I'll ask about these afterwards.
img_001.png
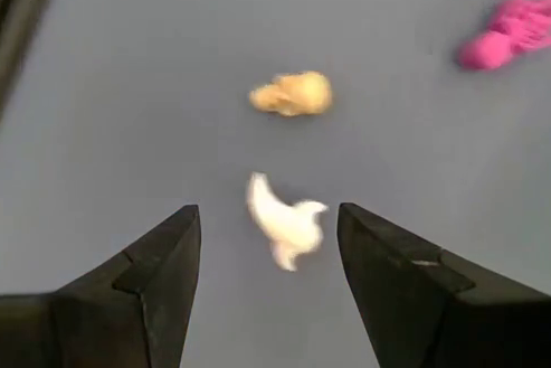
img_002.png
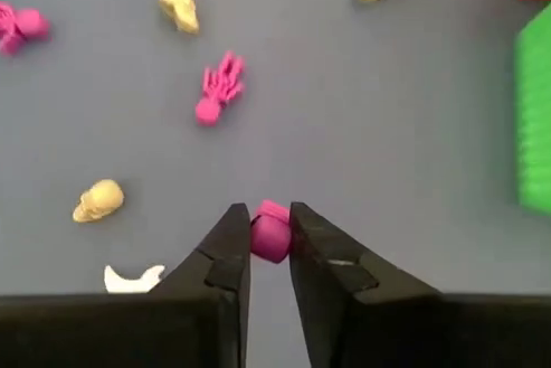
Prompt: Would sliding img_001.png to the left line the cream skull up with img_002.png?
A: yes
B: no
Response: A

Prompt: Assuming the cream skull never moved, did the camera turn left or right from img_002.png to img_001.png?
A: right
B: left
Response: B

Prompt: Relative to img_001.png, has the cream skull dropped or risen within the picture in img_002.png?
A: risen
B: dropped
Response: B

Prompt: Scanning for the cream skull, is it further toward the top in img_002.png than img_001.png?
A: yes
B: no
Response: B

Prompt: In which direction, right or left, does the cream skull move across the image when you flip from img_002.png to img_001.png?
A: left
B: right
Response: B

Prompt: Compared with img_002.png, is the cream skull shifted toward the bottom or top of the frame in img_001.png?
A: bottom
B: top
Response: B

